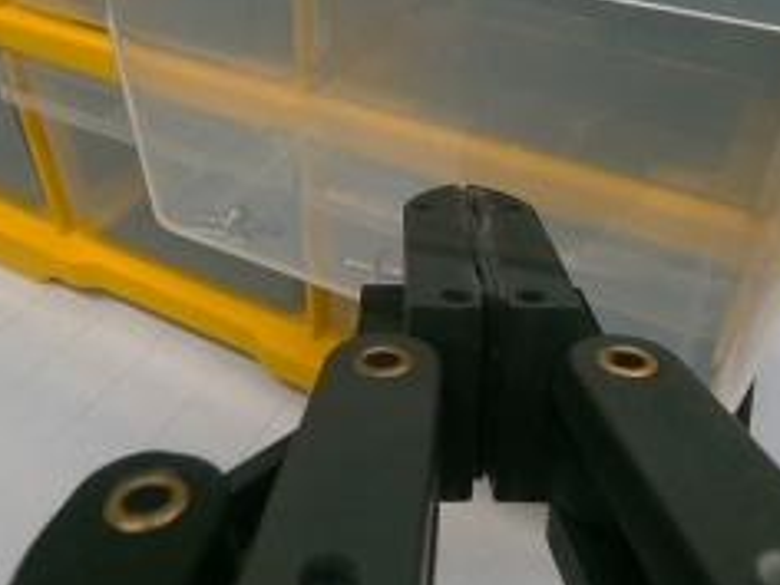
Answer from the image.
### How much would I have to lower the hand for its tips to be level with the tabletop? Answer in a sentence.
The fingertips are 13.9 cm off the tabletop.

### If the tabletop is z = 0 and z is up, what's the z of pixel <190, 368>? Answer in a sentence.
Pixel <190, 368> is 0.0 cm above the tabletop.

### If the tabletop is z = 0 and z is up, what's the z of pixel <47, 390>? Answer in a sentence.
Pixel <47, 390> is 0.0 cm above the tabletop.

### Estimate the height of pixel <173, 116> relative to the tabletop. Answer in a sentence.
Relative to the tabletop, the height of pixel <173, 116> is 11.4 cm.

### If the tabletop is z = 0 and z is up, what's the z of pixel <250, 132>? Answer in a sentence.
Relative to the tabletop, the height of pixel <250, 132> is 11.7 cm.

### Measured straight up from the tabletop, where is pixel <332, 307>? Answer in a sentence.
Measured up from the tabletop, pixel <332, 307> is at 4.0 cm.

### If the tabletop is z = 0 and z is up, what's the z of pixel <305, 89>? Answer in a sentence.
Measured up from the tabletop, pixel <305, 89> is at 13.3 cm.

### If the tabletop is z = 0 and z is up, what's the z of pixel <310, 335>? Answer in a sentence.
Pixel <310, 335> is 2.9 cm above the tabletop.

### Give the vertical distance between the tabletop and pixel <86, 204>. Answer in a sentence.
Relative to the tabletop, the height of pixel <86, 204> is 4.3 cm.

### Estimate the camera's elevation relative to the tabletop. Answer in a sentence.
The lens's height over the tabletop is 21.4 cm.

